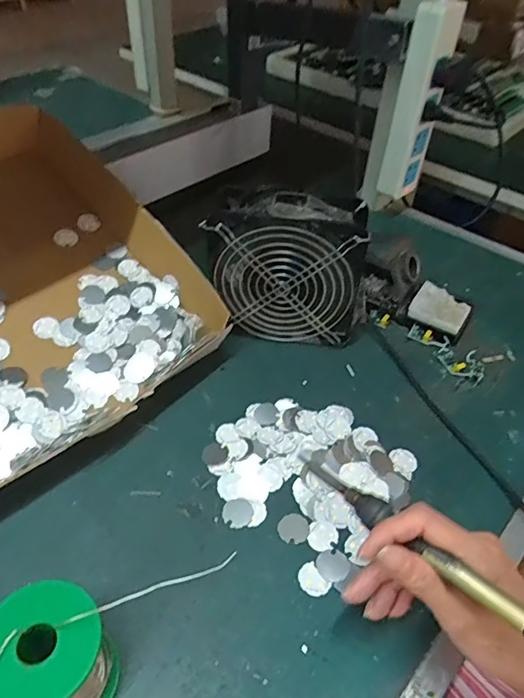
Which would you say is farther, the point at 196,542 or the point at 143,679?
the point at 196,542

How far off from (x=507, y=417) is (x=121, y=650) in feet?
1.296

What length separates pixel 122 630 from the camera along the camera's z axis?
346mm

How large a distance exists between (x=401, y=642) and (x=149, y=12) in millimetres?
965

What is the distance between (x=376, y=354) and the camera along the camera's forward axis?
54.5cm

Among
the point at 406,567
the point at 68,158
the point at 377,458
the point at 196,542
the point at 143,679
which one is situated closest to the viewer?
the point at 406,567

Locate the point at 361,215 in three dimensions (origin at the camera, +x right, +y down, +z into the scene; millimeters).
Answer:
(94, -127, 485)

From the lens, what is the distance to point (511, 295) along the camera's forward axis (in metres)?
0.634

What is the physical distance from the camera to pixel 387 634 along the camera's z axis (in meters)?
0.351

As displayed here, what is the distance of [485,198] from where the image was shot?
873 mm

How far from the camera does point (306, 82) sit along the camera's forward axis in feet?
3.706

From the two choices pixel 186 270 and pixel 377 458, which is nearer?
pixel 377 458

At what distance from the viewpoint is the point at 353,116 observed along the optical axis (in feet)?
3.436

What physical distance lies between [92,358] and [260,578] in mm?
263

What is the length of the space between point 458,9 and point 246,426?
0.494 metres

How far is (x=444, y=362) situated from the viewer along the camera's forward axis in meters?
0.541

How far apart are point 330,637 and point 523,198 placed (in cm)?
74.5

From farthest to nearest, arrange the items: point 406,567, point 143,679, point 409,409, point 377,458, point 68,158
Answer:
point 68,158
point 409,409
point 377,458
point 143,679
point 406,567

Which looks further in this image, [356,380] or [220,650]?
[356,380]

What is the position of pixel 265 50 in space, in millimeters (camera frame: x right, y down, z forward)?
(8, -630, 1085)

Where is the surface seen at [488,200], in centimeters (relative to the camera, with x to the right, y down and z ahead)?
(38.7, -25.3, 87.6)

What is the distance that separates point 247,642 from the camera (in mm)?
346

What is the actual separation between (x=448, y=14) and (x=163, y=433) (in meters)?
0.529
